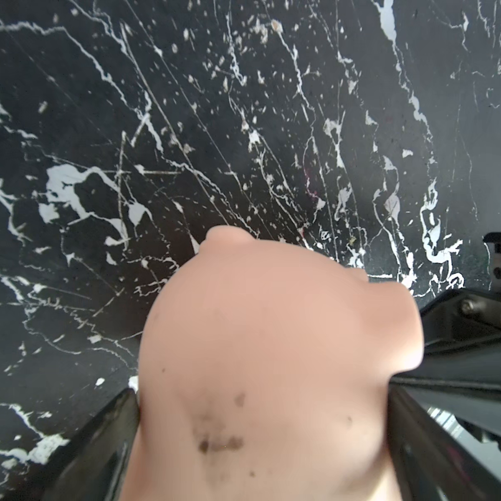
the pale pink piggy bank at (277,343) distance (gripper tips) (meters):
0.027
